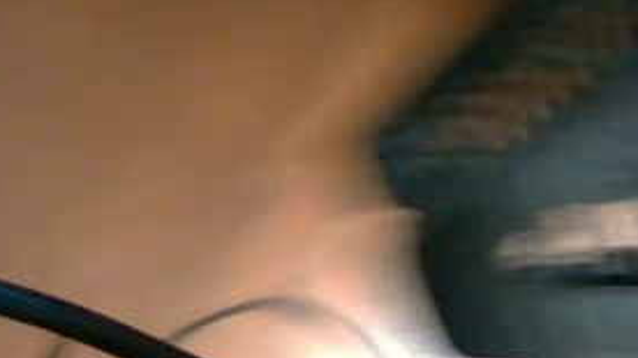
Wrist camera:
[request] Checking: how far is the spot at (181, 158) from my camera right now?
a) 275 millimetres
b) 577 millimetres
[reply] b
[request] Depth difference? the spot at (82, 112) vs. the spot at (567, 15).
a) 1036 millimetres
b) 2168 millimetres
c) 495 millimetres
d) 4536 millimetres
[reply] c
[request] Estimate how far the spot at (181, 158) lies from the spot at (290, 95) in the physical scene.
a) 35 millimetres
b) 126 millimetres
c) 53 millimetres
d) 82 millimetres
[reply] b
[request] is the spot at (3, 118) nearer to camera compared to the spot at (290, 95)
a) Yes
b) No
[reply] a
